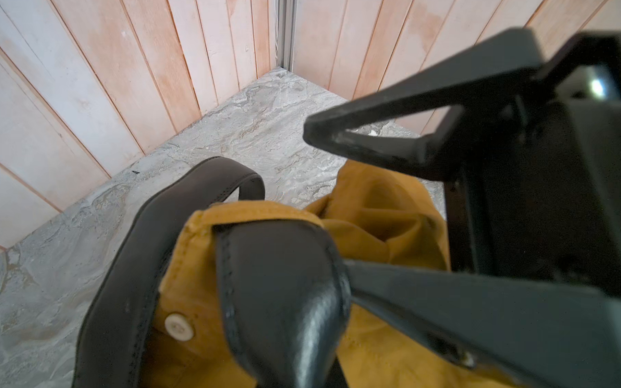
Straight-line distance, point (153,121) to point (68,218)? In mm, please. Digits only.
180

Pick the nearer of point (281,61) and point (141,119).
point (141,119)

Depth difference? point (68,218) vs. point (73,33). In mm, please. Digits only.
58

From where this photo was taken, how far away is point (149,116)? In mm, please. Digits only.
370

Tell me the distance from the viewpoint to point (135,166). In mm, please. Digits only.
376

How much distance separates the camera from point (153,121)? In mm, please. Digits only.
379

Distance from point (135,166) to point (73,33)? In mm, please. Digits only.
178

